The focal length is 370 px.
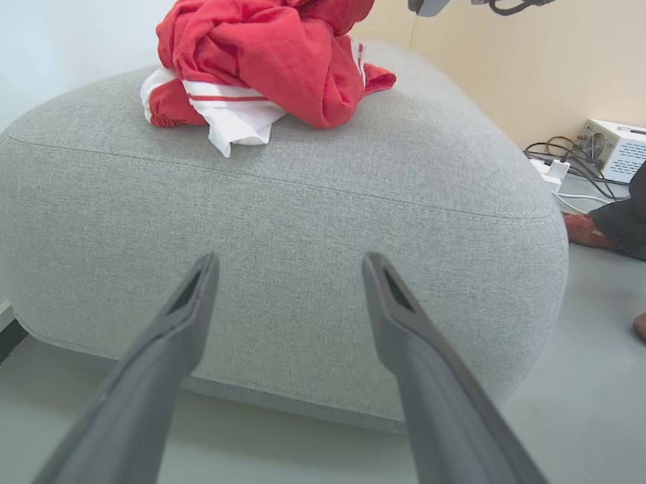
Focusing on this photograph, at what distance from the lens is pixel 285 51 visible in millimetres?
270

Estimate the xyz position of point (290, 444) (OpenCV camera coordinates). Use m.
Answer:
(-0.038, 0.234, 0.421)

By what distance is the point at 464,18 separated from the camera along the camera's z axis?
1.18 metres

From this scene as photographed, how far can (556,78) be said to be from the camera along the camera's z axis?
1266 mm

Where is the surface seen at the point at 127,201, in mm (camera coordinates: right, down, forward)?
(-155, -32, 274)

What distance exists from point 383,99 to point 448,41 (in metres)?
1.05

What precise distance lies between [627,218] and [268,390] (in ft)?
2.92

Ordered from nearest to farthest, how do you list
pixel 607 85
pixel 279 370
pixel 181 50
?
pixel 181 50 → pixel 279 370 → pixel 607 85

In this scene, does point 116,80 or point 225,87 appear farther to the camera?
point 116,80

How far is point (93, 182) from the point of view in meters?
0.27

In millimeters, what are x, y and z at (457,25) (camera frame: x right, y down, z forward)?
(437, -707, 1190)

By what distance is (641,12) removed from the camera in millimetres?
1140

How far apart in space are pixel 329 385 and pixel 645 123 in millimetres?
1604

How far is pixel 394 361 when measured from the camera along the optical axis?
0.296ft

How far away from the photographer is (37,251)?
0.29 m

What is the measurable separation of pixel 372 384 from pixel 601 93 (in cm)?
146.4

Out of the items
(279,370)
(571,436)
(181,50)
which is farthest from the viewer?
(571,436)

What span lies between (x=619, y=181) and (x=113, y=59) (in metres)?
1.50

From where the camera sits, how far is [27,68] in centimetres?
39.5

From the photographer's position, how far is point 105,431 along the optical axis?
56 millimetres

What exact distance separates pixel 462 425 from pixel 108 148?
12.15 inches

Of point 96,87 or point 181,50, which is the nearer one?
point 181,50

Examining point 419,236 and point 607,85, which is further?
point 607,85
